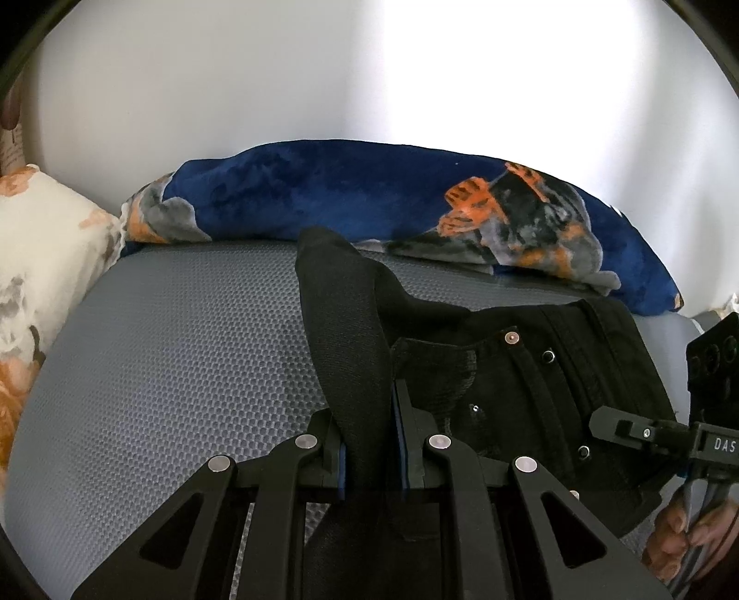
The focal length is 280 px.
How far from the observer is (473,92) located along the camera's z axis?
23.9cm

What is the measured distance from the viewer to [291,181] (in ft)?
0.796

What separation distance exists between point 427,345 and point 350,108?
28.1 centimetres

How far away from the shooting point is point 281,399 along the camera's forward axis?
17.9 cm

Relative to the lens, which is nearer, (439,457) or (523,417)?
(439,457)

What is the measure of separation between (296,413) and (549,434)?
0.156m

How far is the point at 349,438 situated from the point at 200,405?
0.138m

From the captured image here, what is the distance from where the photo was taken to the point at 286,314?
0.231m

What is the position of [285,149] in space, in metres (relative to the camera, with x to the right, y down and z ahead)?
(-0.087, -0.165, 0.243)

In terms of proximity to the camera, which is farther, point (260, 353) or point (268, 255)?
point (268, 255)

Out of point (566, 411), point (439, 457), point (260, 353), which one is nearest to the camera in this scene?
point (439, 457)

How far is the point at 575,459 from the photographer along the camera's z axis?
113mm

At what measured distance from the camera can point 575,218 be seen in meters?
0.253

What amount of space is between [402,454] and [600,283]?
0.372 meters

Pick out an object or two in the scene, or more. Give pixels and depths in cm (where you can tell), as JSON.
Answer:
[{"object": "floral pillow", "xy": [42, 259]}, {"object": "blue blanket", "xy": [370, 203], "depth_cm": 25.5}]

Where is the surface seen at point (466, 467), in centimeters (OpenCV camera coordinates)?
(2.6, 4.1, 6.5)

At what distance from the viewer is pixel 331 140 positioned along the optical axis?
0.819ft

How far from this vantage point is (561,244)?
0.859 ft
